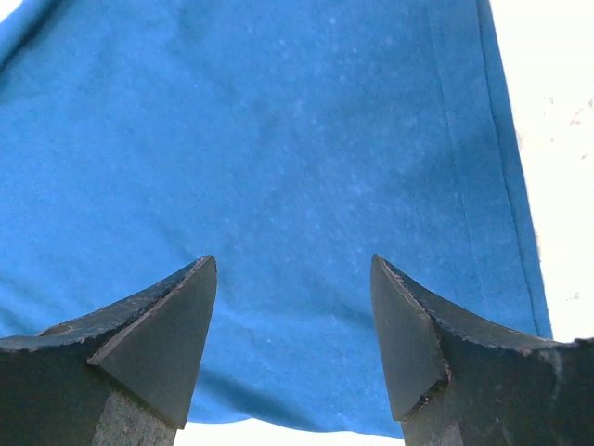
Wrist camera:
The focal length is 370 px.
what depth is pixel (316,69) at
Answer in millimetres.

235

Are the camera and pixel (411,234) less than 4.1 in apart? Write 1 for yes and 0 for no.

0

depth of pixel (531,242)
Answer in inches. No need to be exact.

8

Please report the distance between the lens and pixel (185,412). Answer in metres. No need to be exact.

0.11

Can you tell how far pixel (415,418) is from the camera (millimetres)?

90

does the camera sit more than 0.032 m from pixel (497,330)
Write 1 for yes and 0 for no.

1

